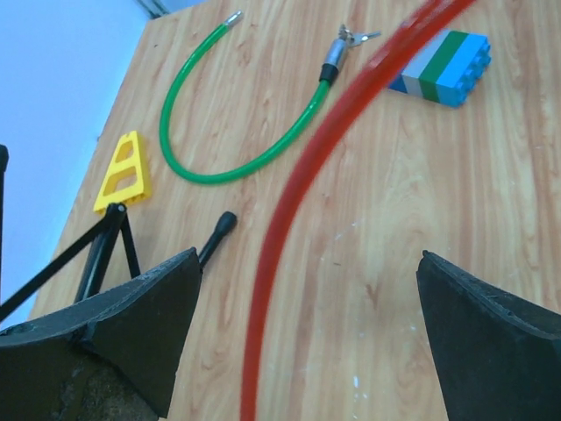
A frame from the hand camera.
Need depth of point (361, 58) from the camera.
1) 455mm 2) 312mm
1) 455mm

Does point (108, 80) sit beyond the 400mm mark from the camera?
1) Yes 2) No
1) Yes

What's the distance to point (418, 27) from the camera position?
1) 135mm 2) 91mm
1) 135mm

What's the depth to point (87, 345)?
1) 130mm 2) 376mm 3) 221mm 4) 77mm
4) 77mm

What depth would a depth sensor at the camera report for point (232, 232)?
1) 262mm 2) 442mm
2) 442mm

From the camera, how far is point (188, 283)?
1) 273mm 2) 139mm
2) 139mm

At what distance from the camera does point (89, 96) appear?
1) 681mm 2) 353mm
1) 681mm

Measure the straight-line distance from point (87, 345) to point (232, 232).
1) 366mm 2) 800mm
1) 366mm

